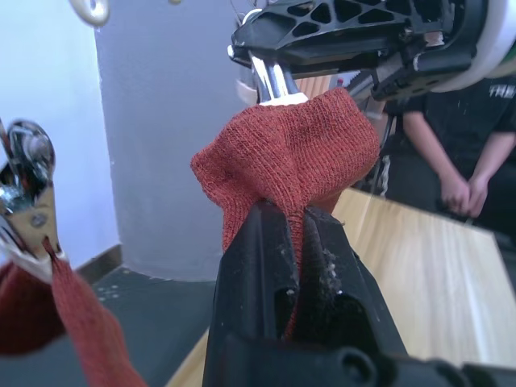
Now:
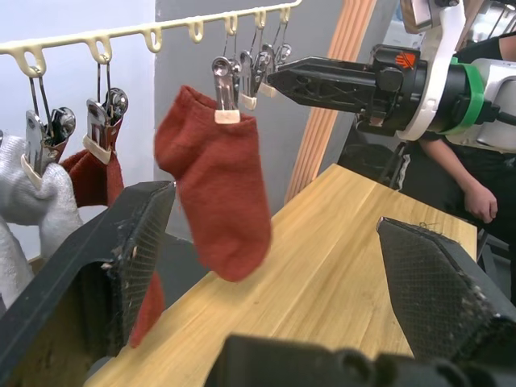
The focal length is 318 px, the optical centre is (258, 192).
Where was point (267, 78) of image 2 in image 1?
moved
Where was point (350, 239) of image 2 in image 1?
hidden
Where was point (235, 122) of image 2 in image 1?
moved
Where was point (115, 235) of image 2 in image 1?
on the gripper
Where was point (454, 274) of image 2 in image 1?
on the gripper
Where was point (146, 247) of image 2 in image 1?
on the gripper
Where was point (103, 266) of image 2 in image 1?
on the gripper
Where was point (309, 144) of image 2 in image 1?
hidden
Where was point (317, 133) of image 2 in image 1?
hidden
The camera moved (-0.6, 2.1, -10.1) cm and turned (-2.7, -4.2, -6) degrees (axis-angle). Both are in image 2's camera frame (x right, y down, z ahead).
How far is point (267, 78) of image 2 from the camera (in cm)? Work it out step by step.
Same point in image 1: it moved, so can't triangulate
Depth ≈ 20.8 cm
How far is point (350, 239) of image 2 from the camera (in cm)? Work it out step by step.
Same point in image 1: hidden, so can't triangulate
Depth ≈ 43.9 cm
